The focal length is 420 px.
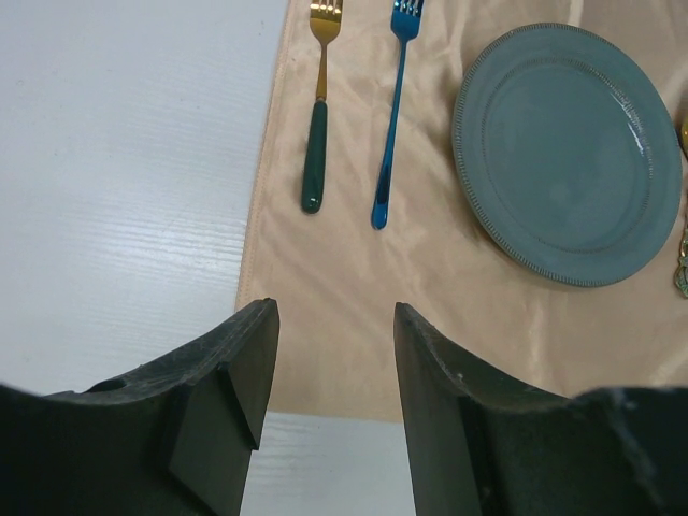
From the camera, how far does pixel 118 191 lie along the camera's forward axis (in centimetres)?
26.9

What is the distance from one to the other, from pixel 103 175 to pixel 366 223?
0.578 feet

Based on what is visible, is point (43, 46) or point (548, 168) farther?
point (548, 168)

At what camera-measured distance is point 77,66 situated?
0.895 ft

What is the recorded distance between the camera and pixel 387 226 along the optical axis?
1.013 ft

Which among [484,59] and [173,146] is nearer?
[173,146]

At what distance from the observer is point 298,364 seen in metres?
0.28

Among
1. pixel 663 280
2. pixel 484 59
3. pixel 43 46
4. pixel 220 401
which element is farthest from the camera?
pixel 663 280

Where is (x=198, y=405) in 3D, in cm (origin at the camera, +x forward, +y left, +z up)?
(7.4, 2.6, -2.5)

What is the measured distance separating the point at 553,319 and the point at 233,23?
33.2 centimetres

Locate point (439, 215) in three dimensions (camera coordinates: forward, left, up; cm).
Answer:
(32.0, -6.9, 3.5)

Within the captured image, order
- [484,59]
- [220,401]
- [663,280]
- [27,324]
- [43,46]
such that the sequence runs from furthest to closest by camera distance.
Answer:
[663,280]
[484,59]
[43,46]
[27,324]
[220,401]

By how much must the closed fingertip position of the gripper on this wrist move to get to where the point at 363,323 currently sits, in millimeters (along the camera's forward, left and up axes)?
(147, -15, -27)

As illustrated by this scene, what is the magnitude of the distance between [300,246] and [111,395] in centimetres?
22.9

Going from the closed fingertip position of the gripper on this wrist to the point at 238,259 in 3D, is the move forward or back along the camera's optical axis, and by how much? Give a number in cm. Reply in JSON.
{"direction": "forward", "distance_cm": 13.2}

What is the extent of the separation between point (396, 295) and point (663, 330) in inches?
9.81

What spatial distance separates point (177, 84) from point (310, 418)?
24.5 cm

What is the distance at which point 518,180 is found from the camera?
33.4 centimetres

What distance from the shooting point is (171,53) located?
288 mm

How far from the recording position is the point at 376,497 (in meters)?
0.29

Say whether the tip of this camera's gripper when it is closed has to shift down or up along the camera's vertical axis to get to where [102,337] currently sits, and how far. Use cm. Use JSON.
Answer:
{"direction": "down", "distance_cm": 3.0}

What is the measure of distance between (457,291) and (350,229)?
9.4 centimetres

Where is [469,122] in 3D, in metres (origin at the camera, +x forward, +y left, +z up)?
(0.322, -0.093, 0.107)

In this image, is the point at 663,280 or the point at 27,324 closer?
the point at 27,324

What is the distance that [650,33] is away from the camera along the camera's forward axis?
15.76 inches

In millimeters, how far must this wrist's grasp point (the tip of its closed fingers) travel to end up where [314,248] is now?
147

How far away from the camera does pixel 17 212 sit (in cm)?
25.4
